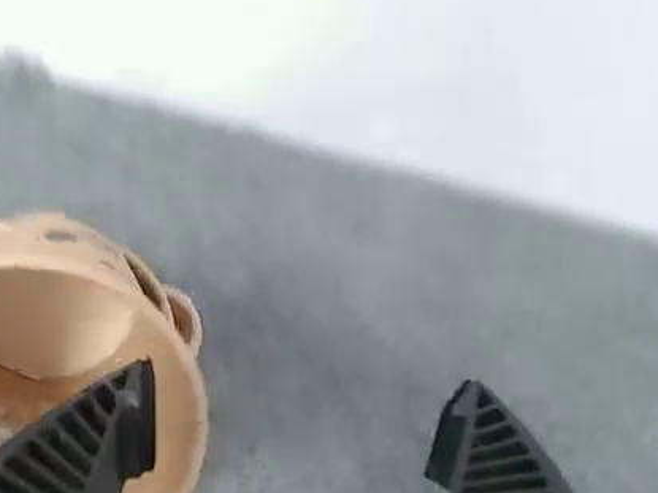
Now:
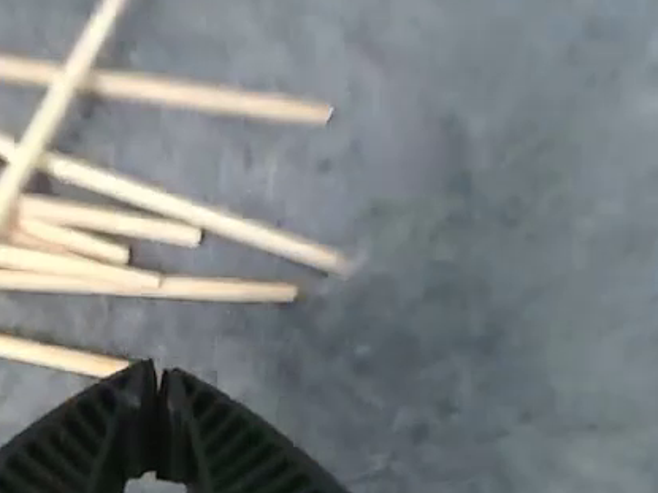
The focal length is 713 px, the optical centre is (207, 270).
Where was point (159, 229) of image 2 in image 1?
out of view
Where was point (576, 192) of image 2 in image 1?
out of view
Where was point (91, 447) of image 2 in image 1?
on the gripper
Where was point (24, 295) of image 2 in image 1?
out of view
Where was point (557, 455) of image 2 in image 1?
out of view
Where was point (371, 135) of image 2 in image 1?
out of view
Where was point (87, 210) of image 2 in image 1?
out of view
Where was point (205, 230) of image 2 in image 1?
out of view
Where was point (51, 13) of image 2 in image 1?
out of view
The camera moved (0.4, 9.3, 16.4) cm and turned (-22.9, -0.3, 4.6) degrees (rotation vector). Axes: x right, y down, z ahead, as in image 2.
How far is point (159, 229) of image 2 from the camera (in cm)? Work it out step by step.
In image 1: out of view, so can't triangulate
Estimated depth ≈ 20.2 cm
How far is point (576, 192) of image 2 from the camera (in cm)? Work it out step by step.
In image 1: out of view, so can't triangulate
Estimated depth ≈ 21.8 cm
